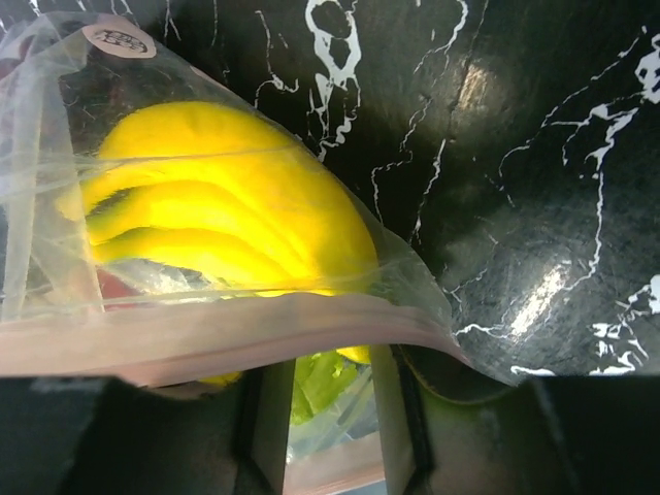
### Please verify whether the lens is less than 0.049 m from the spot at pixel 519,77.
Nope

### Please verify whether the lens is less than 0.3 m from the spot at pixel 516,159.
Yep

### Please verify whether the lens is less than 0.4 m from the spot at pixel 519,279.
Yep

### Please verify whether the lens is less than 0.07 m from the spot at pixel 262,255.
Nope

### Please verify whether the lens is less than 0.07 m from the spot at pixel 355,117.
Nope

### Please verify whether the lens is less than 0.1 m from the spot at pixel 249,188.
Nope

